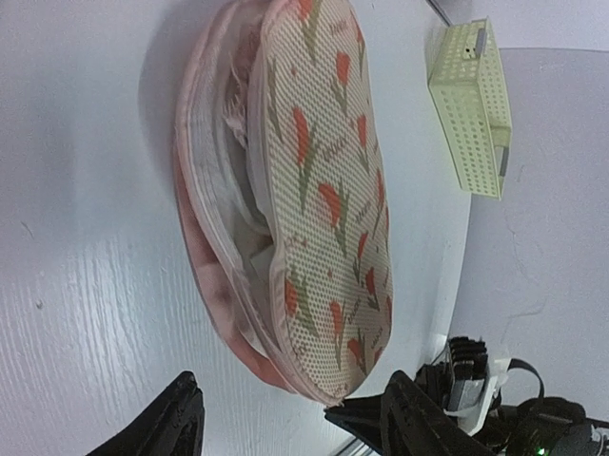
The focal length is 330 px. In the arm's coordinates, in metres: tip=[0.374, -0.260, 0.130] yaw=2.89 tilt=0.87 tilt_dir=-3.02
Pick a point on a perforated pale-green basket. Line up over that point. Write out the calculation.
Perforated pale-green basket: at (468, 90)
Where the gripper would land: (140, 289)
Gap right in the picture ≈ 0.396 m
Gap up in the picture ≈ 0.185 m
Picture right, in the arm's axes = (cos(yaw), sin(yaw)) = (cos(2.89), sin(2.89)) = (-0.969, 0.249)
Picture up, in the arm's axes = (-sin(yaw), cos(yaw)) = (-0.249, -0.969)
Move = gap right × picture right + gap up × picture up = 0.396 × (-0.969, 0.249) + 0.185 × (-0.249, -0.969) = (-0.430, -0.081) m
Target = tip + move = (0.374, -0.260) + (-0.430, -0.081) = (-0.056, -0.341) m
Length of the move = √((-0.430)² + (-0.081)²) = 0.438 m
Lined up already (within 0.02 m)? 0.438 ≥ 0.02, so no
